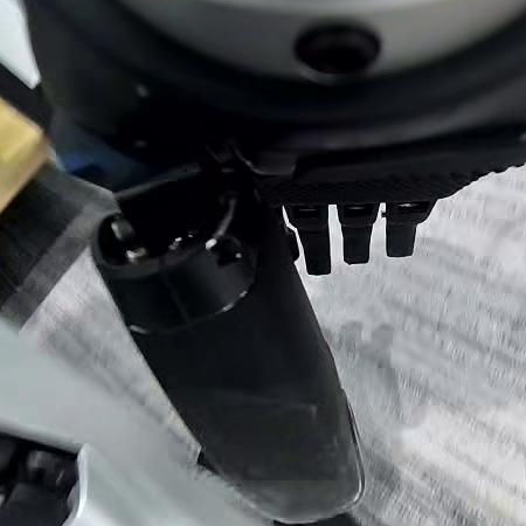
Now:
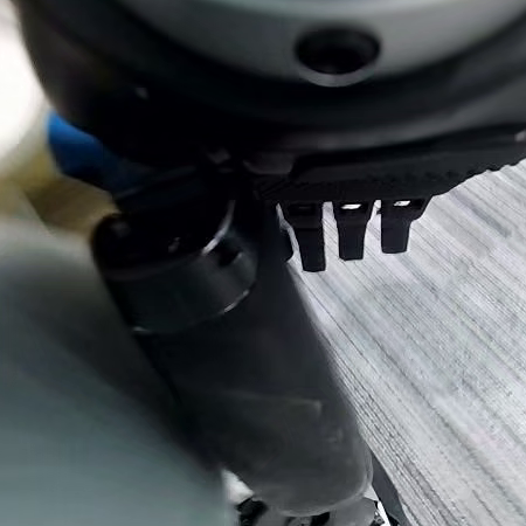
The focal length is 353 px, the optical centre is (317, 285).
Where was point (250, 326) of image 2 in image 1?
on the gripper
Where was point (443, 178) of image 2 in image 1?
on the gripper
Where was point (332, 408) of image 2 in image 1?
on the gripper
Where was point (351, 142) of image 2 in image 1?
on the gripper
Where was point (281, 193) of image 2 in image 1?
on the gripper
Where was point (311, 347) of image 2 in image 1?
on the gripper
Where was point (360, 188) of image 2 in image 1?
on the gripper
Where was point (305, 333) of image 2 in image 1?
on the gripper
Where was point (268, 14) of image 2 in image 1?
on the gripper
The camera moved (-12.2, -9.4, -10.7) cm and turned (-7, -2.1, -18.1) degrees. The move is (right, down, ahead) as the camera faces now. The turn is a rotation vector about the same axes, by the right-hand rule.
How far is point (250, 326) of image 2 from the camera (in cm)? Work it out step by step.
Match in image 1: it moves with the camera, so can't triangulate
Depth ≈ 6.4 cm
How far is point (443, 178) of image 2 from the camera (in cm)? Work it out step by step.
Match in image 1: it moves with the camera, so can't triangulate
Depth ≈ 6.5 cm
